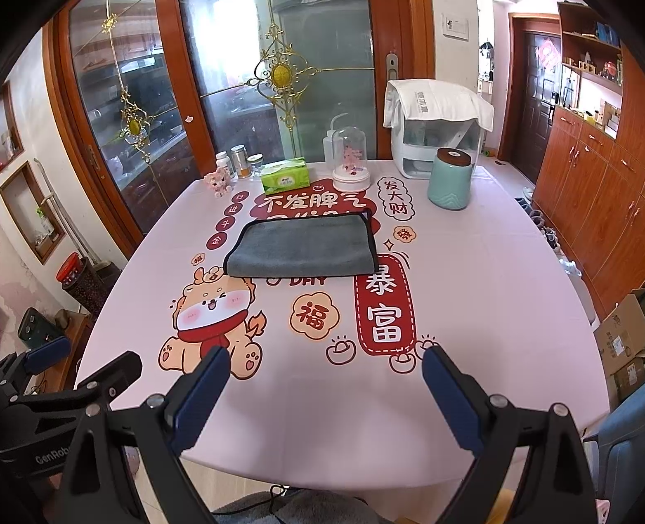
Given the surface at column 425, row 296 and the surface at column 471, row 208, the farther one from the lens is the surface at column 471, row 208.
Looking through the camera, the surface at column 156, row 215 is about one hundred twenty-six centimetres away.
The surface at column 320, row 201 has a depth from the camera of sixty-five centimetres.
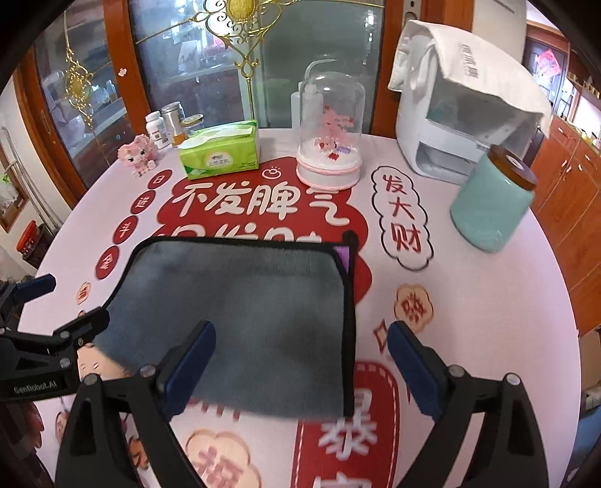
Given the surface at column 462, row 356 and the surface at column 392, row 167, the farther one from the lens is the surface at column 392, row 167.
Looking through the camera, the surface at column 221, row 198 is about thirty-four centimetres away.
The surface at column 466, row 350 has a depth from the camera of twenty centimetres.
